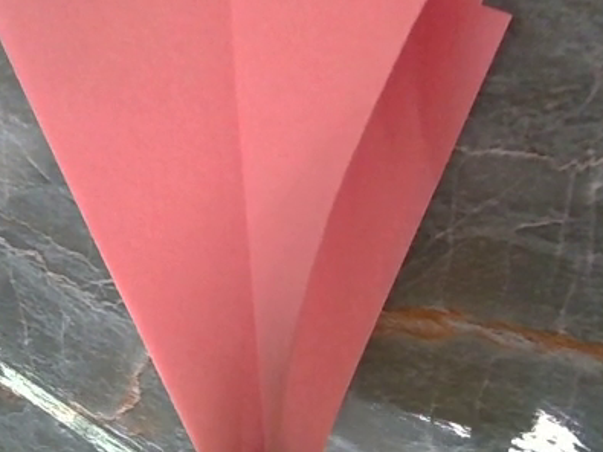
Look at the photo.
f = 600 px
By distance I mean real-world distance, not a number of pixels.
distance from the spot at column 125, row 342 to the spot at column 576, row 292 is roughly 8.5 cm
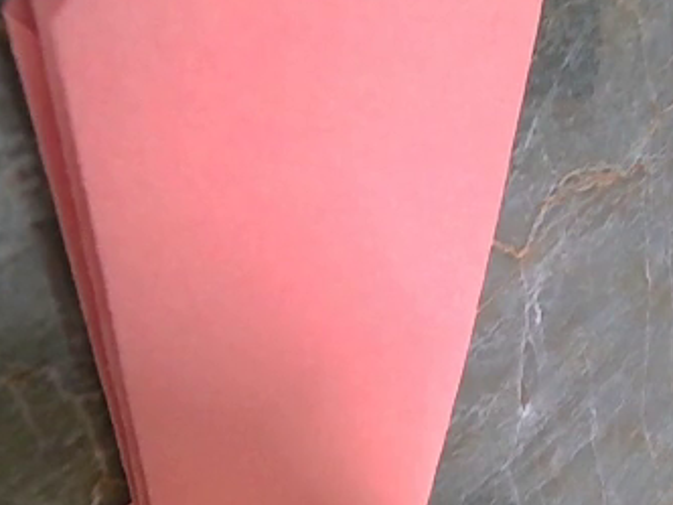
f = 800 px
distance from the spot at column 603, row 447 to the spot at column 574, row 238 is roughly 4.3 cm
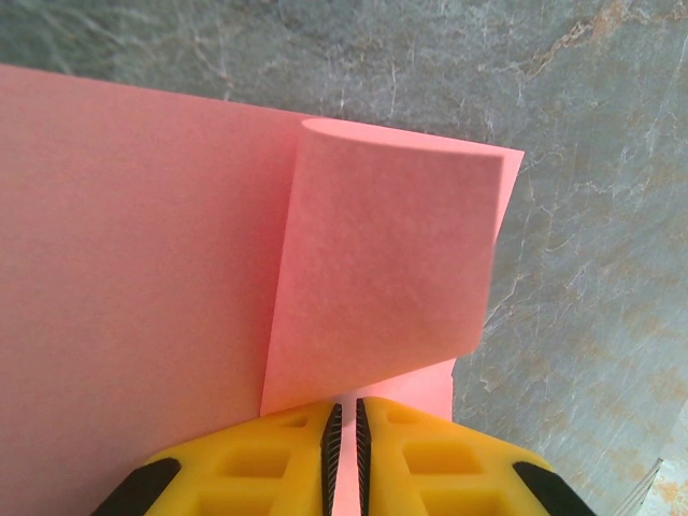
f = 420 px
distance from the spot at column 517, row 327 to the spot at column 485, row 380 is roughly 2.0 cm
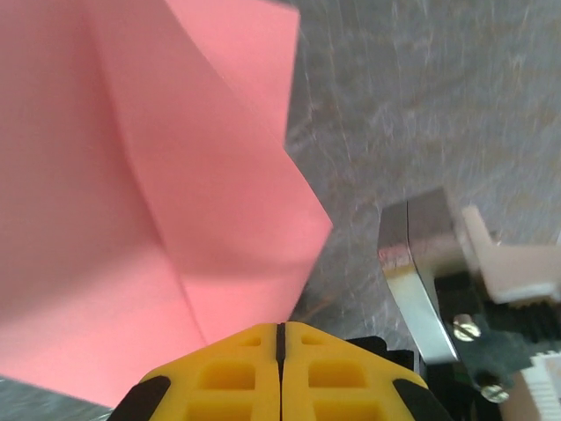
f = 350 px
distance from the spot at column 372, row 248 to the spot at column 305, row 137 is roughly 8.6 cm
